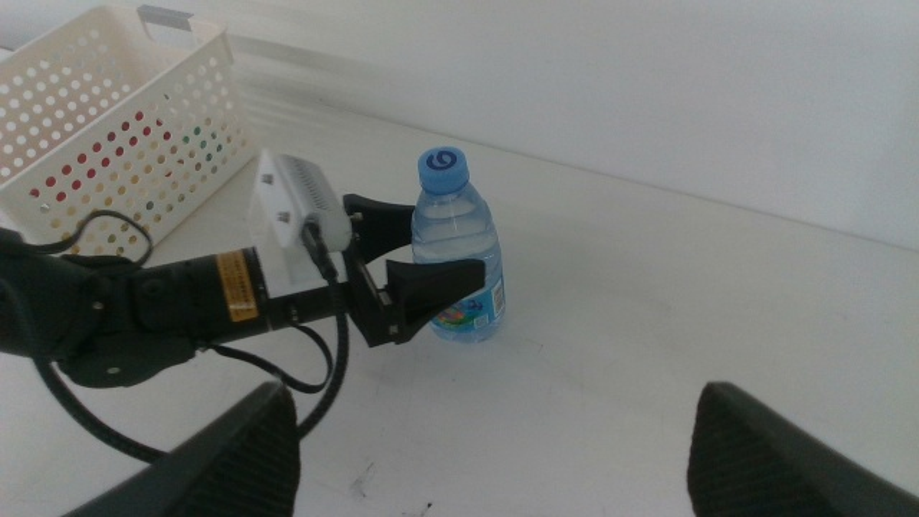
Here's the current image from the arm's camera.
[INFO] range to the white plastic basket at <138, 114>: 54.2 cm
